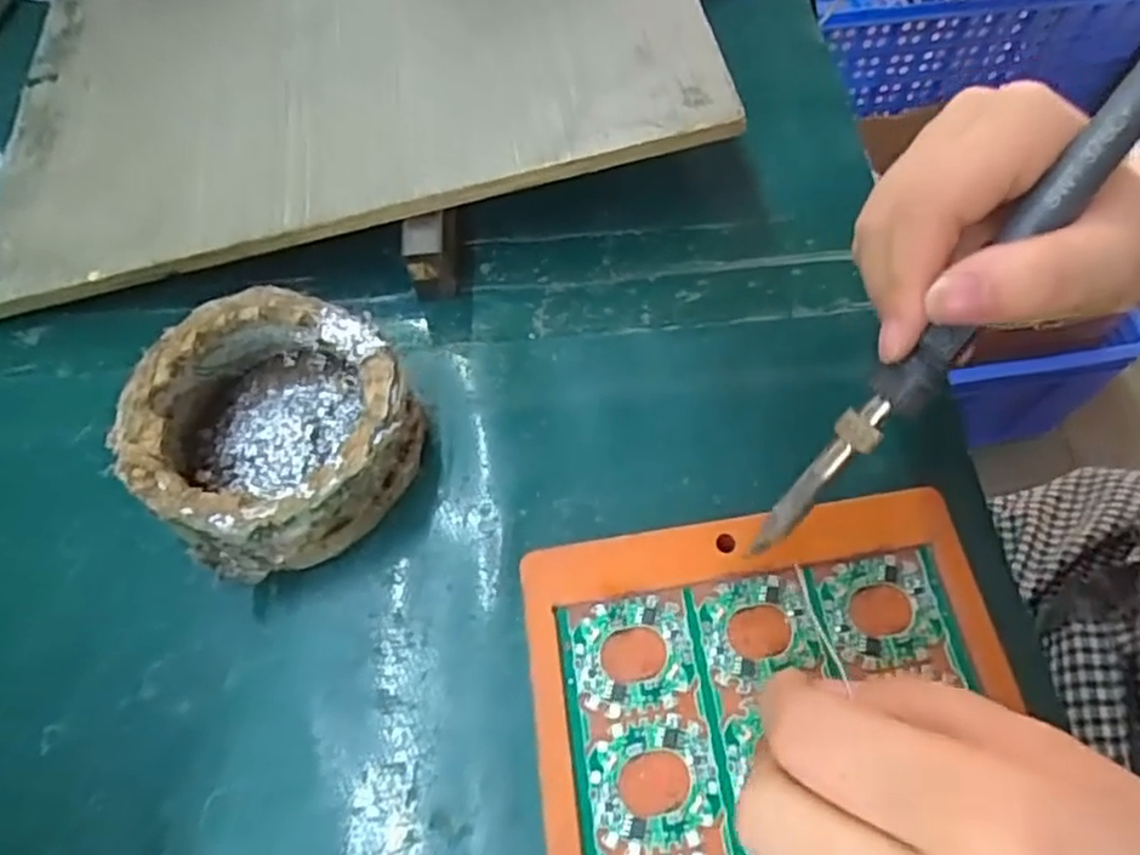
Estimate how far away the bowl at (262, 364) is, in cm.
25.6
